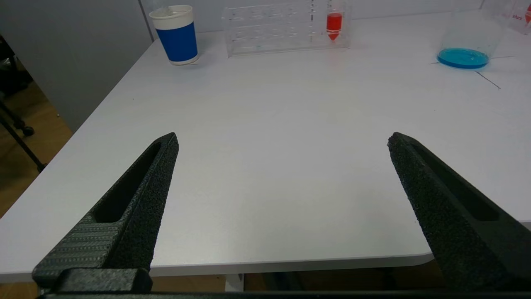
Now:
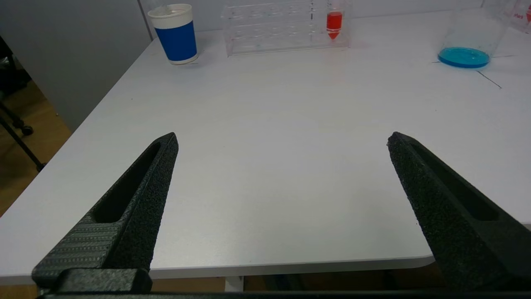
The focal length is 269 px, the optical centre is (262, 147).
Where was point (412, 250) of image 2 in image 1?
[410, 248]
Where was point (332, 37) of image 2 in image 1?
[332, 38]
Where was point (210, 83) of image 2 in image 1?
[210, 84]
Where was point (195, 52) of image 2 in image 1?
[195, 53]
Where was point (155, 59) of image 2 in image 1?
[156, 59]
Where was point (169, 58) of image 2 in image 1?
[170, 59]
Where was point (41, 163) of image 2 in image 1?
[42, 164]
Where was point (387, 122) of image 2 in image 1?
[386, 122]
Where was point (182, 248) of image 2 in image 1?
[183, 246]
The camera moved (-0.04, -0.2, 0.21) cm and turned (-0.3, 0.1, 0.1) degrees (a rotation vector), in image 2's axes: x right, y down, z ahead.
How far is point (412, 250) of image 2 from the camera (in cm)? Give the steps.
In image 1: (410, 248)
Lens distortion: small
Corrected for the turn = (410, 248) rotated by (0.3, -0.1, -0.1) degrees = (409, 246)
Parallax in y = 246 - 250 = -4 px, too small to triangulate
Estimated depth: about 21.2 cm
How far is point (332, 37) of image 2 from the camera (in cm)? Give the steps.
In image 1: (332, 38)
Lens distortion: small
Corrected for the turn = (332, 38) rotated by (0.3, -0.1, -0.1) degrees = (331, 36)
Parallax in x = 331 - 332 = -1 px, too small to triangulate
Estimated depth: about 53.0 cm
